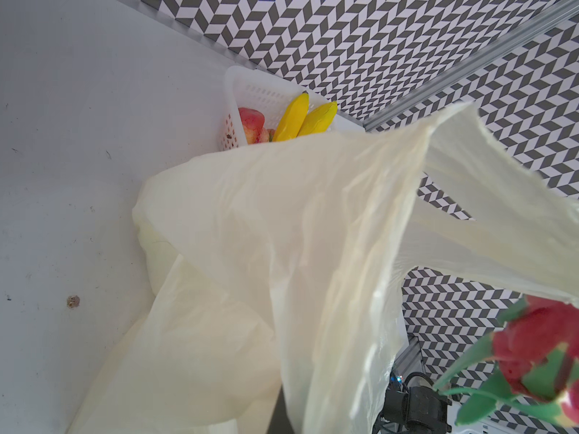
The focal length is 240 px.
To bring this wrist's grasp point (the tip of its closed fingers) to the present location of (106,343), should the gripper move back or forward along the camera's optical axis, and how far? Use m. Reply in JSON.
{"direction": "forward", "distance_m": 0.175}

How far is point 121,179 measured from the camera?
32.1 centimetres

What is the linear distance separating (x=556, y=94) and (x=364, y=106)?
0.439 meters

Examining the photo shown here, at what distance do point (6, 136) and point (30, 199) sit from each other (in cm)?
6.3

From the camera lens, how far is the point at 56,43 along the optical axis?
317 mm

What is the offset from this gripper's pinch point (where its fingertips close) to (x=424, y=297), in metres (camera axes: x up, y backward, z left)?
(-0.187, -0.682, -0.439)

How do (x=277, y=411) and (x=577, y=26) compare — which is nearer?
(x=277, y=411)

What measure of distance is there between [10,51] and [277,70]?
442 mm

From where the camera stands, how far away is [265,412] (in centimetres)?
24.1

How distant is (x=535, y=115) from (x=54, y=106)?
3.030 feet

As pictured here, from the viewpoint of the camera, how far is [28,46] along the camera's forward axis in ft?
0.973

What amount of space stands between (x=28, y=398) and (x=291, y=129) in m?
0.454

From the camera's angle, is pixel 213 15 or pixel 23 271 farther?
pixel 213 15

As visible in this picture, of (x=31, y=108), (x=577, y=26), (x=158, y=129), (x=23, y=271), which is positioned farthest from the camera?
(x=577, y=26)

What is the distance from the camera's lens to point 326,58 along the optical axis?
1.936ft

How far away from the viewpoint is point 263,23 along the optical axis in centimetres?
48.7

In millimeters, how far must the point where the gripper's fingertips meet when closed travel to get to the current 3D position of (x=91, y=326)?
281

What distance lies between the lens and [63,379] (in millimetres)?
235

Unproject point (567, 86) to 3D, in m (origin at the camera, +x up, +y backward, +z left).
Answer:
(0.280, -0.564, -0.630)

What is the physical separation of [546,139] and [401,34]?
16.41 inches

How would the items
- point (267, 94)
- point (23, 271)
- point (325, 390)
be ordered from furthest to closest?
point (267, 94) → point (23, 271) → point (325, 390)

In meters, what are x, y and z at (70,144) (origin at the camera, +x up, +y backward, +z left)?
(0.077, -0.295, 0.253)

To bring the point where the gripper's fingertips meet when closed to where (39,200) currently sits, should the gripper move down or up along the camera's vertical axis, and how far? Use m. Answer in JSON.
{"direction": "up", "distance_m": 0.073}

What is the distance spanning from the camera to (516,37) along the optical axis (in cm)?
61.2

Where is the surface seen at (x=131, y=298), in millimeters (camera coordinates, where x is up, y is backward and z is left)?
(-94, -292, 190)

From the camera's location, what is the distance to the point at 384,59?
626mm

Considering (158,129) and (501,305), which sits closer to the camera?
(158,129)
